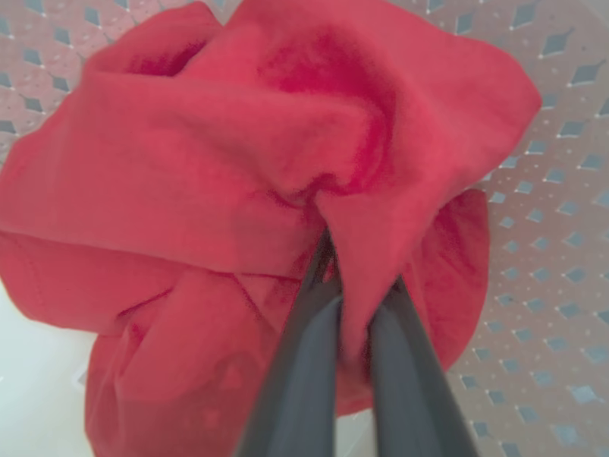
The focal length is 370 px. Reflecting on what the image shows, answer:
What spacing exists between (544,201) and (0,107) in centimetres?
19.7

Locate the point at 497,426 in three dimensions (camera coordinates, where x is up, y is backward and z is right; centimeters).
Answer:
(-6.5, -11.4, 6.2)

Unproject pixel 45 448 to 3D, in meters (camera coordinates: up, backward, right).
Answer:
(-0.093, -0.174, -0.109)

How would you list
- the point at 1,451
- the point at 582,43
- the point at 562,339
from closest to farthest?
the point at 582,43
the point at 562,339
the point at 1,451

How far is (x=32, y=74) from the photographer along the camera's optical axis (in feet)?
0.466

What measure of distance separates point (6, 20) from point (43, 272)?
8.8 centimetres

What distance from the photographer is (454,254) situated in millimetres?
149

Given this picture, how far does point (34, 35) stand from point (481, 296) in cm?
19.1

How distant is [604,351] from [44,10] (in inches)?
8.02

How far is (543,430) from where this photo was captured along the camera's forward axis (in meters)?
0.099

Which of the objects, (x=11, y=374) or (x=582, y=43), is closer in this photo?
(x=582, y=43)

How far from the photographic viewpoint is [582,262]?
107mm

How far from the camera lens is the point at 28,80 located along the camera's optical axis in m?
0.143

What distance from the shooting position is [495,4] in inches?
3.74

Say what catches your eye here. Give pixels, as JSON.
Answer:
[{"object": "thin clothing", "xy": [241, 157]}]

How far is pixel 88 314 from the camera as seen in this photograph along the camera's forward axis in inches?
6.33

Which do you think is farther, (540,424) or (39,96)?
(39,96)

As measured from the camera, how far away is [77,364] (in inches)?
6.98
